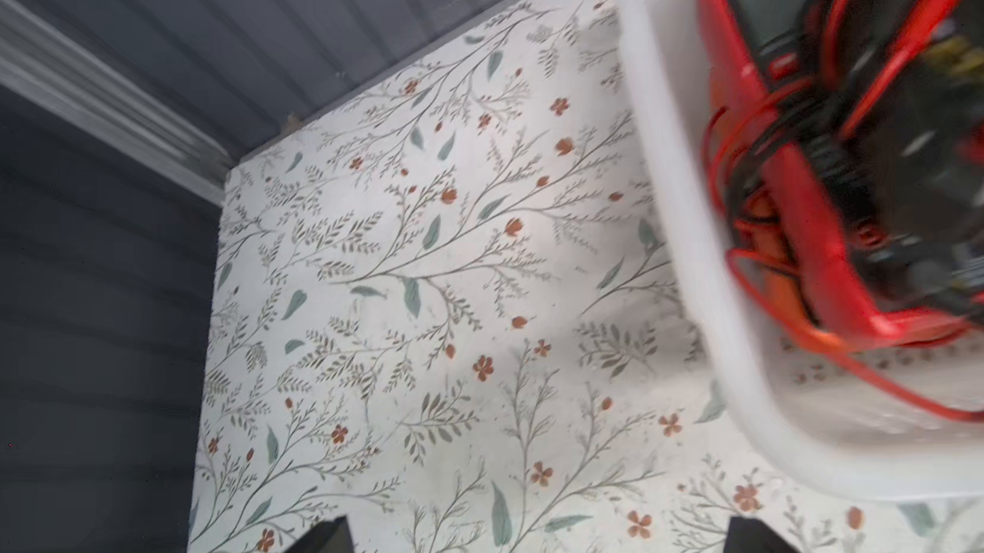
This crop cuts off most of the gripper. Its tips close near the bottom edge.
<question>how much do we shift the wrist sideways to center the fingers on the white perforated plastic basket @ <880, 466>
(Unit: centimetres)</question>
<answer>9.9 centimetres to the right.</answer>
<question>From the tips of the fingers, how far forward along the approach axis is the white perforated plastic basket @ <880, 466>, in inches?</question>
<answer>About 0.8 inches.</answer>
